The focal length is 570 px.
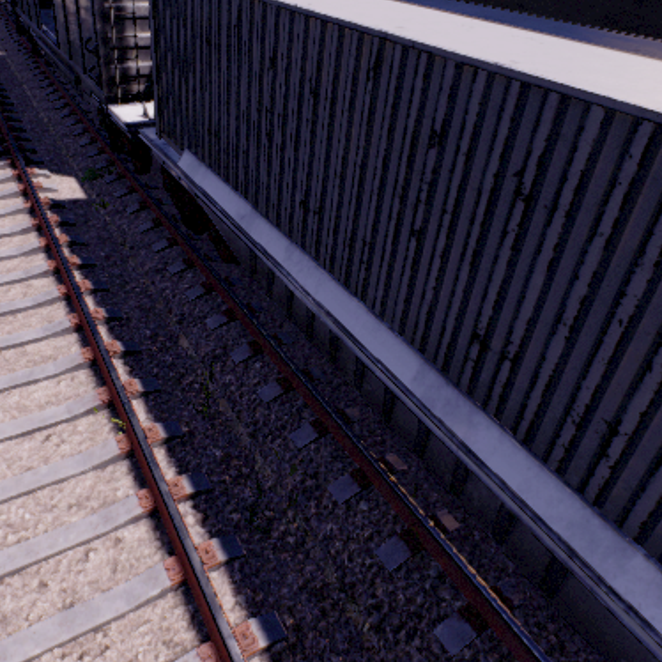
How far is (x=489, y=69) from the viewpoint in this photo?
140 inches

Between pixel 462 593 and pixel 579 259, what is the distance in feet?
10.5

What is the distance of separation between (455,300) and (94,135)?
11.6m

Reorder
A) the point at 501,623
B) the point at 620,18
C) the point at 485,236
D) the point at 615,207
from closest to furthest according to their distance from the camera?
1. the point at 615,207
2. the point at 485,236
3. the point at 501,623
4. the point at 620,18

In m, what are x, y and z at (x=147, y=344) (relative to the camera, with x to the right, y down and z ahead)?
(-2.44, 0.15, 7.36)

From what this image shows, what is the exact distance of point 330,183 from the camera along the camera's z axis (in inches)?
215

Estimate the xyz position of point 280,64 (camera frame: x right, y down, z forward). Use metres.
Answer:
(-0.53, -2.77, 5.59)

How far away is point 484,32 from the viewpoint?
15.0 ft

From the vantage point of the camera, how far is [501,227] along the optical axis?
12.9 feet

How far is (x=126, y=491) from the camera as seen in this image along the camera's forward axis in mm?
5605

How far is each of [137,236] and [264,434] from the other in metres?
4.95

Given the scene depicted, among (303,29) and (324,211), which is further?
(324,211)

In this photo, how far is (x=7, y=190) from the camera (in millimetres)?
10091

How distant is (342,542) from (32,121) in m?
13.5

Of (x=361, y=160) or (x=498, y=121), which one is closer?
(x=498, y=121)

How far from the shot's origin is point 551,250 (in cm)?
362

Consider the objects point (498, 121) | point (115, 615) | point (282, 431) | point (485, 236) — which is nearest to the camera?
point (498, 121)

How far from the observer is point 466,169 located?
399 cm

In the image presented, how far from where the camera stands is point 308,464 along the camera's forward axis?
619 cm

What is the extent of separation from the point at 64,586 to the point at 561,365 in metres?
4.31

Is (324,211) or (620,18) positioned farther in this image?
(620,18)

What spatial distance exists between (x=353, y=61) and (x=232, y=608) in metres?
4.68

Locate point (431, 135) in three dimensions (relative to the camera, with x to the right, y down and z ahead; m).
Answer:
(0.73, -1.46, 4.15)
